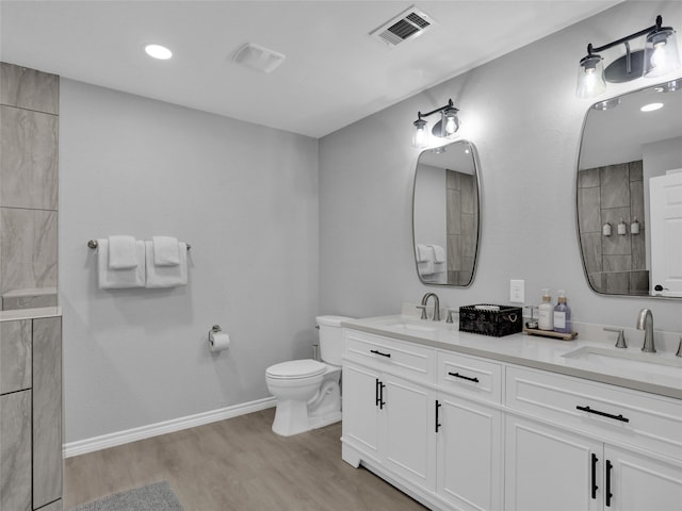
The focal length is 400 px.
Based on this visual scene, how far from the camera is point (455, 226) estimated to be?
254 centimetres

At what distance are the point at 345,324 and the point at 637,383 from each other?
5.12 feet

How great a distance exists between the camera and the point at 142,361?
286 cm

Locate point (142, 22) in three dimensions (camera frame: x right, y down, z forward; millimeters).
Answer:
(-1011, -1184, 2016)

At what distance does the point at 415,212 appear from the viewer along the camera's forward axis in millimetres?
2848

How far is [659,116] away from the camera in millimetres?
1739

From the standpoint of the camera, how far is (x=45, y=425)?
1.33 meters

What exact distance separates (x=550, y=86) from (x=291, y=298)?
2542mm

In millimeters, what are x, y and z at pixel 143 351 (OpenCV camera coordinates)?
(-1430, 698, 2867)

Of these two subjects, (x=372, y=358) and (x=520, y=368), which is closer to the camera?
(x=520, y=368)

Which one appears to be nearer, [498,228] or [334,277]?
[498,228]

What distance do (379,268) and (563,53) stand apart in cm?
180

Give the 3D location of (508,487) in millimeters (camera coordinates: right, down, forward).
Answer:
(703, 971, 1659)

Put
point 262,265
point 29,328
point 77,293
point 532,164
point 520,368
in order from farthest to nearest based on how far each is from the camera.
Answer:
point 262,265 > point 77,293 > point 532,164 > point 520,368 > point 29,328

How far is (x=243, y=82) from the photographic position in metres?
2.67

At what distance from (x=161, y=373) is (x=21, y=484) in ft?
5.51

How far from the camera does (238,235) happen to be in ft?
10.9

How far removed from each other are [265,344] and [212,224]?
113 centimetres

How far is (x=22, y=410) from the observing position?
4.27ft

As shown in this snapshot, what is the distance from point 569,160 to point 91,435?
337 cm

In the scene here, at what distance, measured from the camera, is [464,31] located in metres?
2.08

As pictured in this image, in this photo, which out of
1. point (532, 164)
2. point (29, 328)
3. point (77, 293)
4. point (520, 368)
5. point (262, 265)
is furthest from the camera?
point (262, 265)

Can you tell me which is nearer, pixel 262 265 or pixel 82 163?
pixel 82 163
